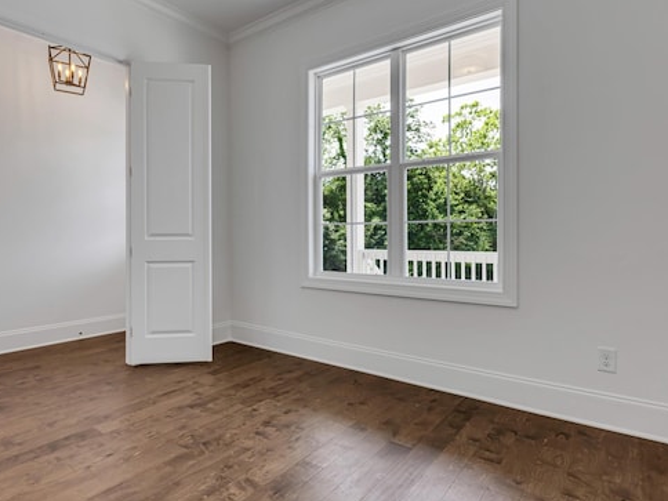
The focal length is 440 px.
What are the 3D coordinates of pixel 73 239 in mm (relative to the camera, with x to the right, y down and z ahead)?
(-2677, -113, 4450)

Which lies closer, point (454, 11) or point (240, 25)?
point (454, 11)

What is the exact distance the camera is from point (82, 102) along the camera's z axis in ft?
14.7

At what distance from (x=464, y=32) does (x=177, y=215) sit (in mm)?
2482

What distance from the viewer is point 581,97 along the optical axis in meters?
2.43

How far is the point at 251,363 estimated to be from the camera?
3.50 meters

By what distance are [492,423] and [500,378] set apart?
0.35 meters

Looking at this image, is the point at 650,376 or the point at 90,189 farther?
the point at 90,189

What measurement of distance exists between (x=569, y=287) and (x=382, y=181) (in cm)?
146

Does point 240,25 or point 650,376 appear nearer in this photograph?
point 650,376

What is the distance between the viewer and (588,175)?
2421mm

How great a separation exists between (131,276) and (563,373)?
303cm

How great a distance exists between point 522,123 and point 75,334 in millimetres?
4389

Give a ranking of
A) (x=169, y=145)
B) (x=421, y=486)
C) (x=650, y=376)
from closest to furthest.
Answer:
(x=421, y=486)
(x=650, y=376)
(x=169, y=145)

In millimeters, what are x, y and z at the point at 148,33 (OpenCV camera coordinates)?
(-1539, -1791, 3595)

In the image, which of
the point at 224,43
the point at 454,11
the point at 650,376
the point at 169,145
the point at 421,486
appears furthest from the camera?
the point at 224,43

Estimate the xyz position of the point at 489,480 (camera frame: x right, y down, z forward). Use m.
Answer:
(0.64, 0.96, 1.85)

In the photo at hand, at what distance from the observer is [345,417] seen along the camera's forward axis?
248 cm

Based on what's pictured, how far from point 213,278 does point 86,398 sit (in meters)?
1.57

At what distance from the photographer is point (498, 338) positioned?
2.72 m

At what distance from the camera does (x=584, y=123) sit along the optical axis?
243 cm

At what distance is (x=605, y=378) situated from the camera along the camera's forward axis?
7.83 feet

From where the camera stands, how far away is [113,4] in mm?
3336
